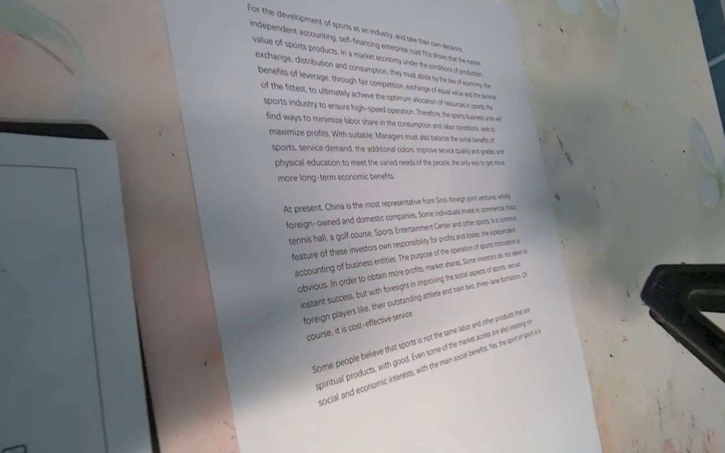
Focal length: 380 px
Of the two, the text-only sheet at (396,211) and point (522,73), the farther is point (522,73).
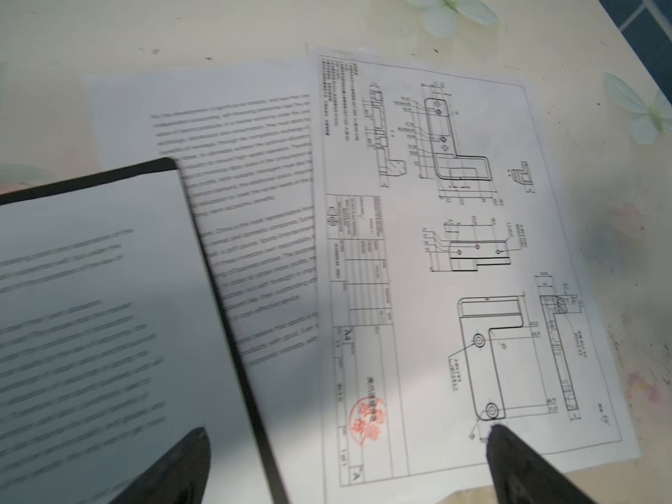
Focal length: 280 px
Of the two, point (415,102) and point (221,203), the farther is point (415,102).
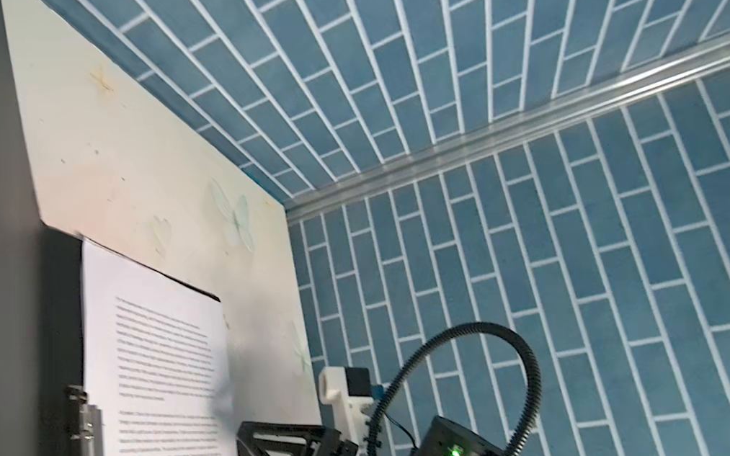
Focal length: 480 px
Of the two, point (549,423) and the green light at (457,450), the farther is point (549,423).
